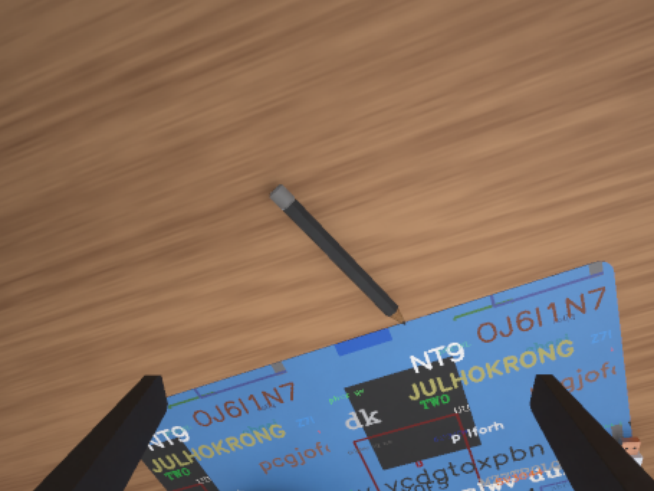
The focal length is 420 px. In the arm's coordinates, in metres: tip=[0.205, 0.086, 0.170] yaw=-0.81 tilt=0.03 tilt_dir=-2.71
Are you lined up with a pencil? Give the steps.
Pencil: at (335, 252)
Going straight down, the gripper lands at: (351, 229)
Offset right in the picture ≈ -0.008 m
Offset up in the picture ≈ -0.010 m
Picture right, in the arm's axes = (cos(yaw), sin(yaw)) = (cos(-0.81), sin(-0.81)) = (0.689, -0.724)
Picture up, in the arm's axes = (-sin(yaw), cos(yaw)) = (0.724, 0.689)
Move = offset right × picture right + offset up × picture up = -0.008 × (0.689, -0.724) + (-0.010) × (0.724, 0.689) = (-0.013, -0.001) m
New position = tip + move = (0.205, 0.086) + (-0.013, -0.001) = (0.192, 0.085) m
Length of the move = √((-0.013)² + (-0.001)²) = 0.013 m
Lined up (within 0.02 m)? 0.013 < 0.02, so yes
